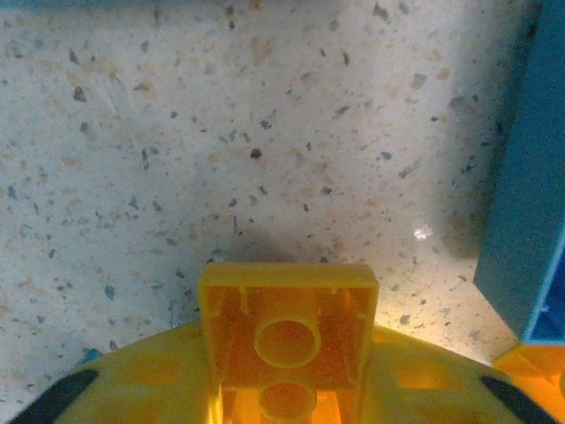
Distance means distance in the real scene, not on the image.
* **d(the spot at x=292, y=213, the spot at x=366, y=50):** 1.4 inches
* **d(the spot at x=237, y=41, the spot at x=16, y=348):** 4.2 inches
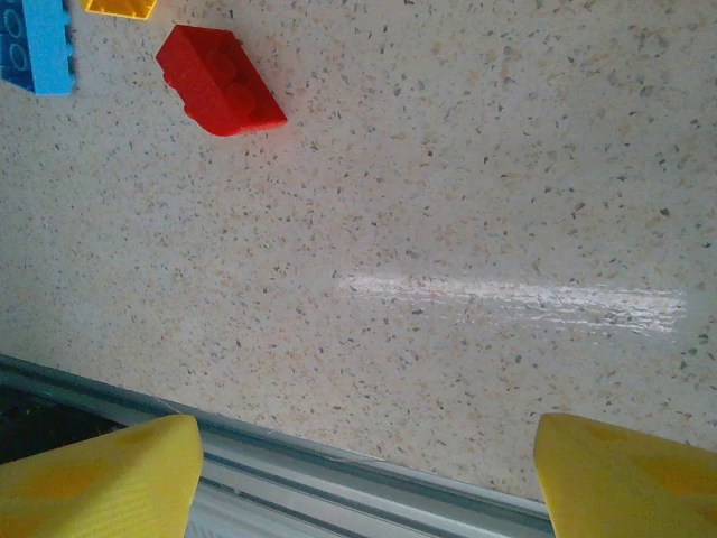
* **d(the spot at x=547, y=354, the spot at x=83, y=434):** 16.4 inches
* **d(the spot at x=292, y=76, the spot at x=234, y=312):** 5.5 inches
